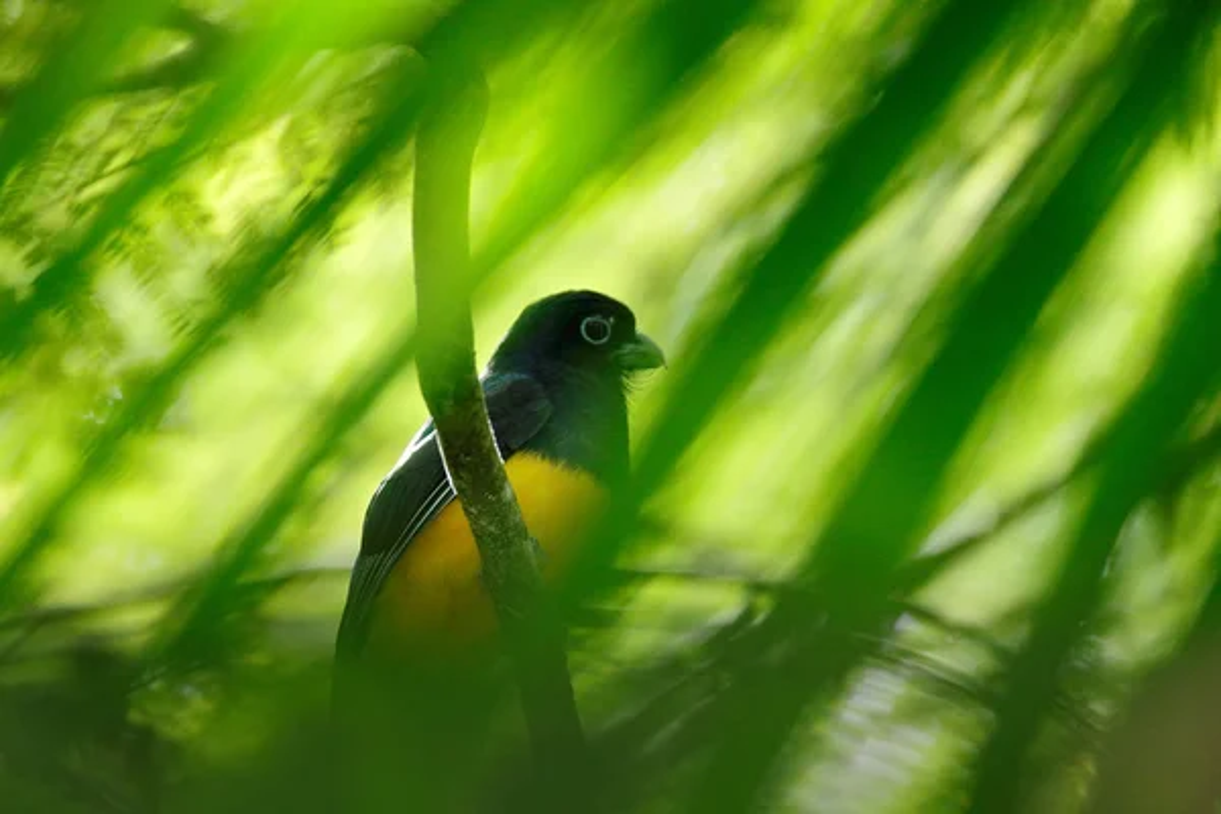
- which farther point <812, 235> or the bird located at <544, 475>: The bird located at <544, 475>.
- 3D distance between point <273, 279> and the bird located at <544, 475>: 0.380 m.
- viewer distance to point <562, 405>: 0.672 m.
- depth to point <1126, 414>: 0.261 m.
